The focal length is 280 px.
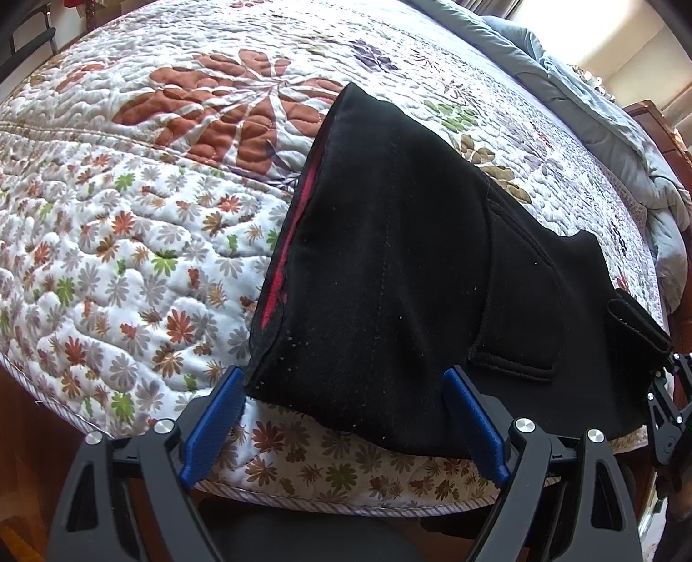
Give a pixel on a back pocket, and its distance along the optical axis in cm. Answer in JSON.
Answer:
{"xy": [517, 328], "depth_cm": 13.3}

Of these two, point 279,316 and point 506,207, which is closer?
point 279,316

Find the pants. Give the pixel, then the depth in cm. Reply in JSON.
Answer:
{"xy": [413, 273], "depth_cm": 11.0}

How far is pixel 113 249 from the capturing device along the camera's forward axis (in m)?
0.100

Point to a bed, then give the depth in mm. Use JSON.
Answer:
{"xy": [116, 219], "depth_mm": 105}

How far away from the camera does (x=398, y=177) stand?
4.42 inches

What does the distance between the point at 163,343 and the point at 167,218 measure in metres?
0.062

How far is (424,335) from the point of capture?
0.108 metres

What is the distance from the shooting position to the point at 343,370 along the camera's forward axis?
8.1 cm

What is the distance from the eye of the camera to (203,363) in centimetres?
10.2

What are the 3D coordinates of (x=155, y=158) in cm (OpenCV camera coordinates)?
(-11.3, -7.4, 12.6)

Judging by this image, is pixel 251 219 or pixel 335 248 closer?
pixel 335 248

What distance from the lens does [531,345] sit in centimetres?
13.7

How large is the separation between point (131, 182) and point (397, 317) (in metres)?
0.155

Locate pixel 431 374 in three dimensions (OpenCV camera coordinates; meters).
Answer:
(0.035, 0.038, 0.107)

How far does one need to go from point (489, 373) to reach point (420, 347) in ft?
0.171

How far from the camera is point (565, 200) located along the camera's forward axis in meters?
0.295

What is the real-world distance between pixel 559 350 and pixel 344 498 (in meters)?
0.170

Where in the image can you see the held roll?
(635, 319)

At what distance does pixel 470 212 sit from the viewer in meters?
0.133

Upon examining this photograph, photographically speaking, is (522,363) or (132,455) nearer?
(132,455)
